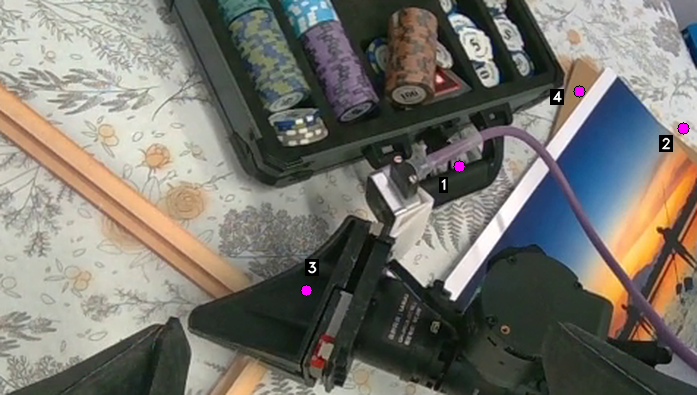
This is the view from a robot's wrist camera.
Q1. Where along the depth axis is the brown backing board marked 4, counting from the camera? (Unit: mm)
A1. About 693 millimeters.

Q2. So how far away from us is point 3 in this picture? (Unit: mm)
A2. About 383 millimeters.

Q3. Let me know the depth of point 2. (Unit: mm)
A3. About 756 millimeters.

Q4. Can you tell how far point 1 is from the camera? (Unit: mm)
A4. About 556 millimeters.

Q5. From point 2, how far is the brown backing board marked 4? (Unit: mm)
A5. About 169 millimeters.

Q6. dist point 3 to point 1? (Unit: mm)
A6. About 228 millimeters.

